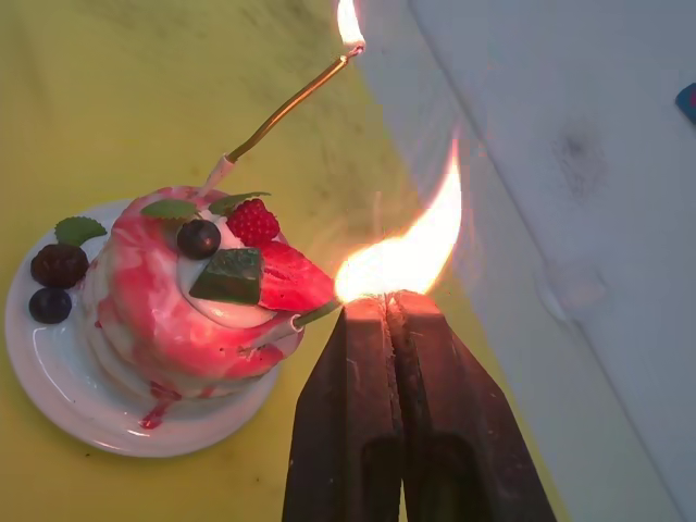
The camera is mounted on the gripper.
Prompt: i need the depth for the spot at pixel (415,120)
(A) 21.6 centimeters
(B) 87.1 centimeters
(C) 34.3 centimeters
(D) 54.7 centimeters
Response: D

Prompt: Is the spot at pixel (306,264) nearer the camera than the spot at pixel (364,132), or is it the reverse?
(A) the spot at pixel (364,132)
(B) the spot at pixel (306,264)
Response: B

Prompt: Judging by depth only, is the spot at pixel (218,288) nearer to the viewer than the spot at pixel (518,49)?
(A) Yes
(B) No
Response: A

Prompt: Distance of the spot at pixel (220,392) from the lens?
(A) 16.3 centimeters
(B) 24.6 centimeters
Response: A

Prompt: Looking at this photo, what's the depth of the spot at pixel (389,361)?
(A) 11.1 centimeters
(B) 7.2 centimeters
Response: B

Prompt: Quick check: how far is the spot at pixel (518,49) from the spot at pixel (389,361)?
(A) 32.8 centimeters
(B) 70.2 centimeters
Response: B

